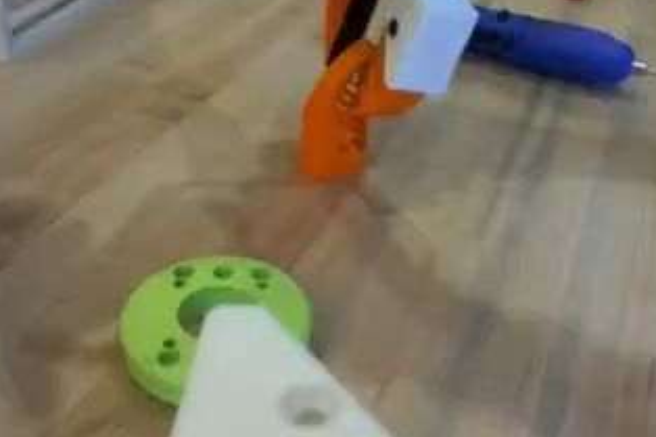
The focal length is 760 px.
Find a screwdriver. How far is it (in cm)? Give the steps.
Location: (554, 49)
Opposite edges: (557, 78), (568, 23)
Size in the image = √((568 − 557)² + (78 − 23)²) = 56 px
True size ≈ 4.7 cm
Distance from the camera = focal length × true size ÷ size in the image = 760 × 4.7 ÷ 56 = 63.8 cm
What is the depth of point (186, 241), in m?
0.431
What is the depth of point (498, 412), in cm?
36.2
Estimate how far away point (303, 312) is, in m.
0.370
